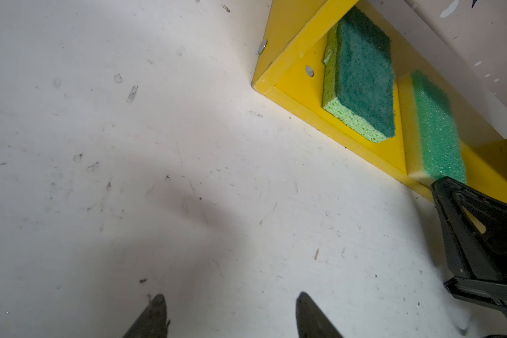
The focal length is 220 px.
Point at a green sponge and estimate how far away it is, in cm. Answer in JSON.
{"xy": [434, 159], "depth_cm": 20.9}
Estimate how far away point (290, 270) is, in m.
0.147
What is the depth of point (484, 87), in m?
0.456
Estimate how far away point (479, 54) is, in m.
0.457
